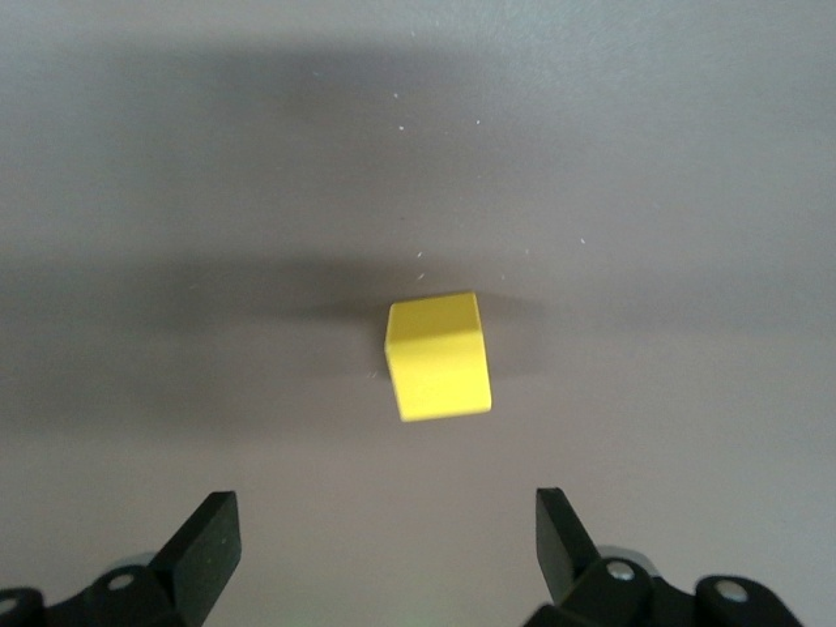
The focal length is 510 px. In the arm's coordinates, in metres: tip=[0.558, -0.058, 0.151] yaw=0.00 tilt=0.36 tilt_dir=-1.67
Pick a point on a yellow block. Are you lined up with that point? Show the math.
Yellow block: at (436, 358)
Spot straight below the gripper: (406, 324)
Offset right in the picture: about 0.017 m
Offset up in the picture: about -0.013 m
Picture right, in the arm's axes = (cos(yaw), sin(yaw)) = (cos(0.00), sin(0.00)) = (1.000, 0.000)
Picture up, in the arm's axes = (-sin(yaw), cos(yaw)) = (0.000, 1.000)
Move = offset right * picture right + offset up * picture up = 0.017 * (1.000, 0.000) + (-0.013) * (0.000, 1.000) = (0.017, -0.013) m
New position = tip + move = (0.558, -0.058) + (0.017, -0.013) = (0.575, -0.071) m
Length of the move = sqrt(0.017^2 + (-0.013)^2) = 0.021 m
Lined up (within 0.02 m)? 0.021 >= 0.02, so no
